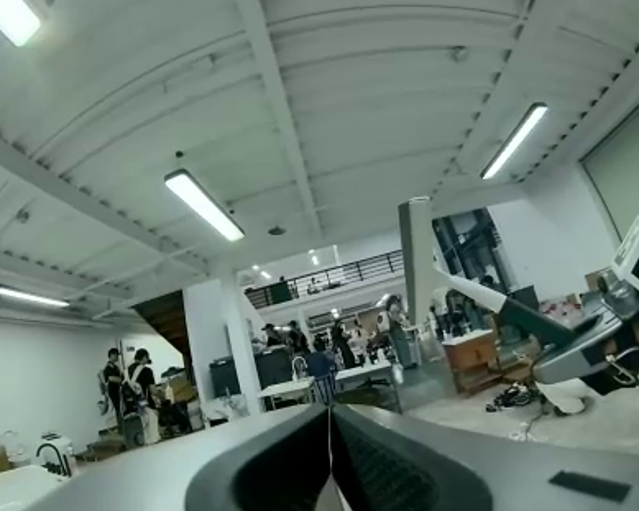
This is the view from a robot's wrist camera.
Input: how far the point at (505, 304) from the surface at (145, 271)
Answer in feet. Roughly is fine. Tell me briefly.
Output: The distance is about 15 ft.
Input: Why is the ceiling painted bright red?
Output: It isn't red; it's whitish.
Input: From this vantage point, how far off is the surface at (488, 345), in feet? Roughly is fine. Tell me briefly.
Output: It's about 9 ft away.
Input: Find the distance between the surface at (280, 383) and the camera. Answer in feet. Roughly is fine. Tell me briefly.
Output: Somewhere near 11 ft.
Input: The surface at (99, 273) or the point at (505, 304): which one is farther away from the camera? Tell me briefly.
Output: The surface at (99, 273), by depth.
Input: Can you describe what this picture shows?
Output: A wide-angle view over a dark gripper shows a large, pale workshop-like room with people among tables and equipment, a railed upper level at the back, and a robot arm-like machine on the right.
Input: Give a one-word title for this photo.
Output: Workshop
